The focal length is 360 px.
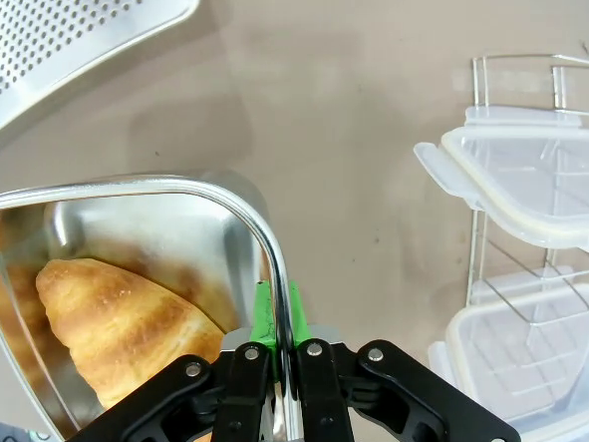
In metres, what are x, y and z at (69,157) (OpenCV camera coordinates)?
(-0.204, -0.059, 0.282)

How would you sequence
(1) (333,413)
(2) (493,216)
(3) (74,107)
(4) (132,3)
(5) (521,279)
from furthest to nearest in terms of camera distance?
(5) (521,279) → (3) (74,107) → (4) (132,3) → (2) (493,216) → (1) (333,413)

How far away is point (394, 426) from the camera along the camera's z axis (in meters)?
0.093

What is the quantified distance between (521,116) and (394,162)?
0.407 ft

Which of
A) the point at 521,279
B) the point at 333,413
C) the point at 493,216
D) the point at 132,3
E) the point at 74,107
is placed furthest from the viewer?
the point at 521,279

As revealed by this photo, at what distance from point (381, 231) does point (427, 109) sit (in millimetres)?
108

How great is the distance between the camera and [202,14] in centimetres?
24.3

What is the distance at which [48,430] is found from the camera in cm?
43.0

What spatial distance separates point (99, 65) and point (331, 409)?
0.997 feet

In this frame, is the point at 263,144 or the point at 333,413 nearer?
the point at 333,413

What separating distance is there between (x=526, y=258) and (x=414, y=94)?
19.4cm

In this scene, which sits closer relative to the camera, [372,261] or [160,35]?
[160,35]

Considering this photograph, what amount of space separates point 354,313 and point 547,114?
10.13 inches

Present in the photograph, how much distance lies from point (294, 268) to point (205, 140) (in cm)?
13.2

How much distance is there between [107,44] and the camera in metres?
0.249

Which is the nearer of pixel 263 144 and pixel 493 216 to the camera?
pixel 493 216

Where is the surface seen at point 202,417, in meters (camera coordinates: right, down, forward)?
(-0.027, 0.057, 0.093)

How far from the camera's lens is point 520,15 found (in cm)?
23.1

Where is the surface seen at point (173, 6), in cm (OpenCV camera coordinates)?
(-9.4, -16.9, 24.0)

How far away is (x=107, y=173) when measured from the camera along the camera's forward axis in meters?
0.287

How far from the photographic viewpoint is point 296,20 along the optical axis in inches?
9.63

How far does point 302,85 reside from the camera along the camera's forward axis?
0.262m

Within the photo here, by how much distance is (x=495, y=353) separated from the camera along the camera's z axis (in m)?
0.306
